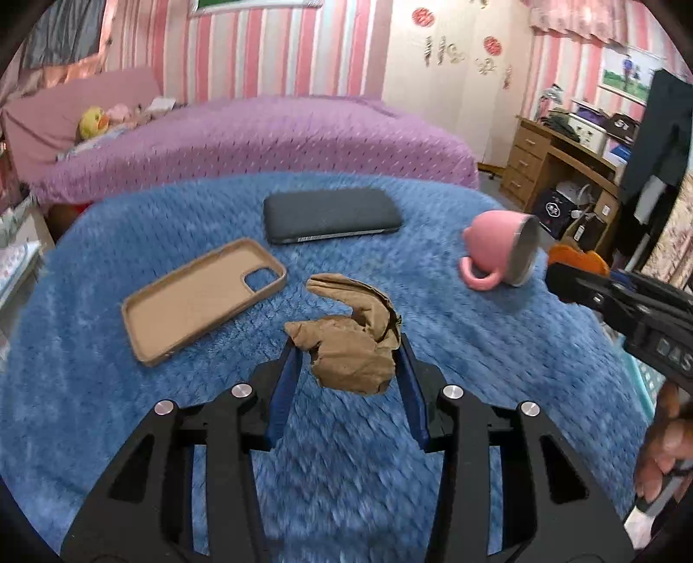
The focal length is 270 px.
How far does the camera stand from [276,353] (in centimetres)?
18.0

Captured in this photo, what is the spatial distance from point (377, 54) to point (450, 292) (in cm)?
261.3

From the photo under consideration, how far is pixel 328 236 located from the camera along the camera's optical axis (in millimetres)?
279

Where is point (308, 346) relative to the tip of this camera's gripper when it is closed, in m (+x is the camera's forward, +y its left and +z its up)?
(-0.030, 0.014, 0.007)

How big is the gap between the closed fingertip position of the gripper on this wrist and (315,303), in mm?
93

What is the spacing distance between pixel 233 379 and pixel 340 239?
0.178 m

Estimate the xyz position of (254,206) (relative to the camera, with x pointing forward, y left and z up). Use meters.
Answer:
(0.307, 0.113, 0.085)

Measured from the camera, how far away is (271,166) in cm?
83.3

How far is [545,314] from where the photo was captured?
226 millimetres

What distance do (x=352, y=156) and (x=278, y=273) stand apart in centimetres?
75.6

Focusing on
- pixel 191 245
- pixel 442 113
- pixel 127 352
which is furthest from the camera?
pixel 442 113

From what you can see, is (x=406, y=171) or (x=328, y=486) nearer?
(x=328, y=486)

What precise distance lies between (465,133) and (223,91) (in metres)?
2.455

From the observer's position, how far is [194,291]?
208 mm

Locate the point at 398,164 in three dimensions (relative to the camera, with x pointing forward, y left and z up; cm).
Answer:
(90.5, -19.0, 40.6)

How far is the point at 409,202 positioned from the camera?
1.144ft

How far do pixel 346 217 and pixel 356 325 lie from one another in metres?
0.208

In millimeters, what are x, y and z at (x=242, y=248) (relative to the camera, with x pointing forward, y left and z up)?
(254, 104, 28)

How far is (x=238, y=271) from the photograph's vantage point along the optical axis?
23.2cm

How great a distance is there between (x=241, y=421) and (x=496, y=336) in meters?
0.216

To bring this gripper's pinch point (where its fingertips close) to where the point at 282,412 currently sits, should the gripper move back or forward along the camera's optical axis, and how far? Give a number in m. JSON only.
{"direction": "back", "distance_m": 0.051}

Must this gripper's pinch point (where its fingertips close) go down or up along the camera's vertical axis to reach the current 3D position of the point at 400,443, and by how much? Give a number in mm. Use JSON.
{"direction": "down", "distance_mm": 68}

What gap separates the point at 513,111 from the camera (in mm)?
1994

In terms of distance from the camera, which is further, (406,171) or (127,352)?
(406,171)

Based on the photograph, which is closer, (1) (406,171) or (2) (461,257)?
(2) (461,257)

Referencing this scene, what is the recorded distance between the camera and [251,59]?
6.088 ft

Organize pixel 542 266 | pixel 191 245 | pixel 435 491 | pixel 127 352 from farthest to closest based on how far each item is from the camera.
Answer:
pixel 542 266, pixel 191 245, pixel 127 352, pixel 435 491
